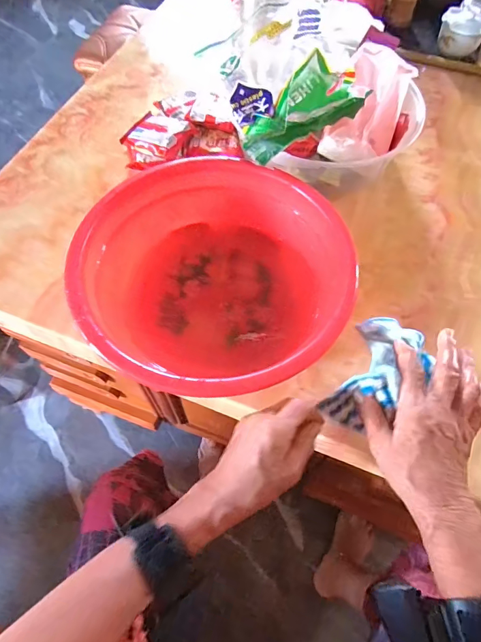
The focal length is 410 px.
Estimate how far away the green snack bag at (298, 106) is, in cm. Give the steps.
Edge pixels: (341, 73), (260, 164)
True span ≈ 15.7 cm
Span in the image = √((341 - 260)² + (164 - 73)²) = 122 px
Distance from the camera = focal length × true span / span in the image = 410 × 15.7 / 122 = 52.8 cm
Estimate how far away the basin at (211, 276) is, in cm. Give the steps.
Edge pixels: (64, 276), (358, 276)
True span ≈ 35.4 cm
Span in the image = 358 - 64 = 294 px
Distance from the camera = focal length × true span / span in the image = 410 × 35.4 / 294 = 49.4 cm
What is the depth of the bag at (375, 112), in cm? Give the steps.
Edge pixels: (388, 47), (344, 162)
True span ≈ 17.4 cm
Span in the image = √((388 - 344)² + (162 - 47)²) = 123 px
Distance from the camera = focal length × true span / span in the image = 410 × 17.4 / 123 = 58.0 cm
